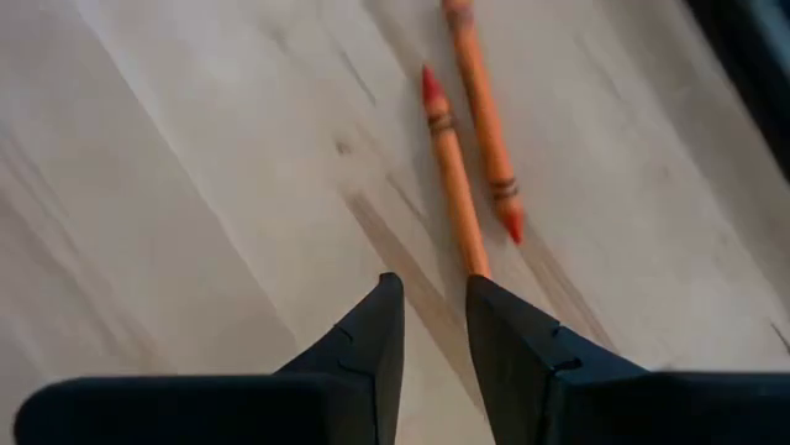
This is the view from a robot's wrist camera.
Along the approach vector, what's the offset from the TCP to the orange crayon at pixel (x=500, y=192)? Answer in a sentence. Ignoring sideways offset, the orange crayon at pixel (x=500, y=192) is ahead of the fingertips along the tool axis by 3.6 cm.
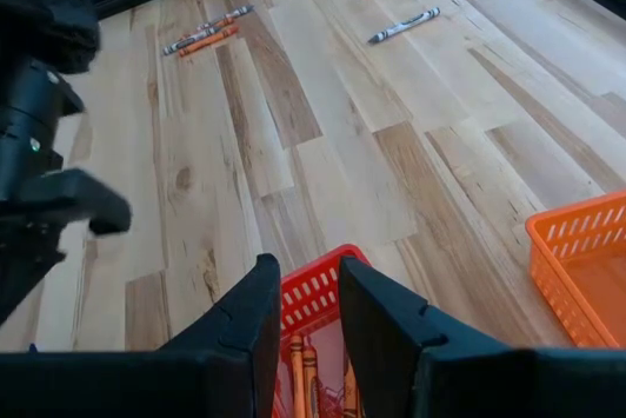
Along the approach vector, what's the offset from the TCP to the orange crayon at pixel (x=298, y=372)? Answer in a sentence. Ignoring sideways offset, the orange crayon at pixel (x=298, y=372) is ahead of the fingertips along the tool axis by 10.9 cm.
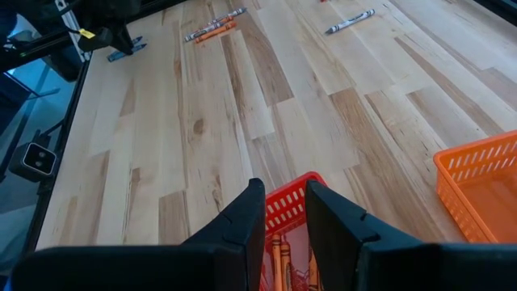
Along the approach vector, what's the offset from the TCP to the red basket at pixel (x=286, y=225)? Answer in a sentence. Ignoring sideways offset, the red basket at pixel (x=286, y=225) is ahead of the fingertips along the tool axis by 13.5 cm.
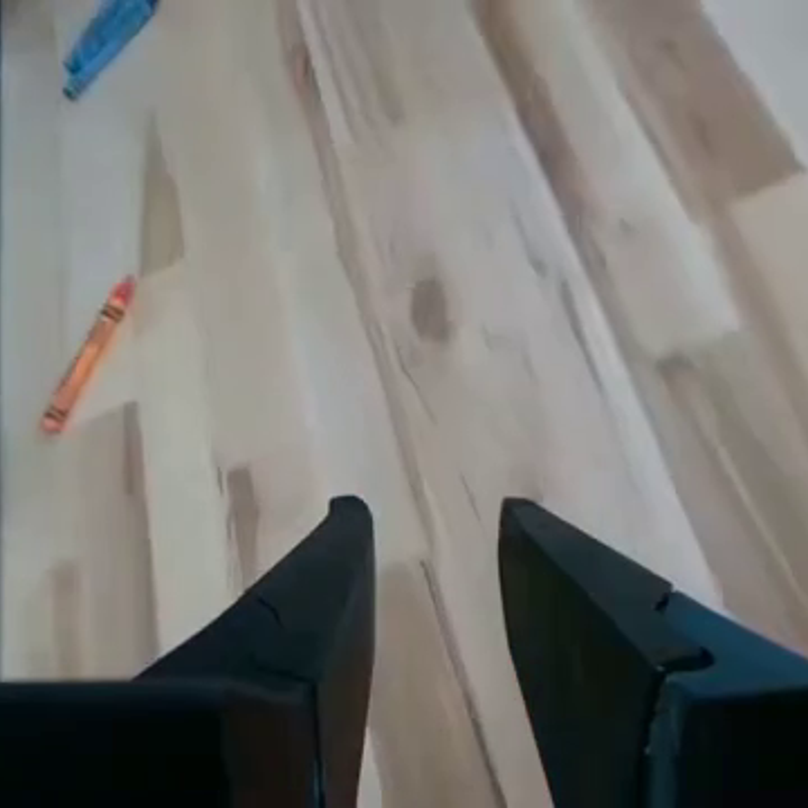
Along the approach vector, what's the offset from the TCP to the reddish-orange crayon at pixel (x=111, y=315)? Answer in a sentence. Ignoring sideways offset, the reddish-orange crayon at pixel (x=111, y=315) is ahead of the fingertips along the tool axis by 28.1 cm.
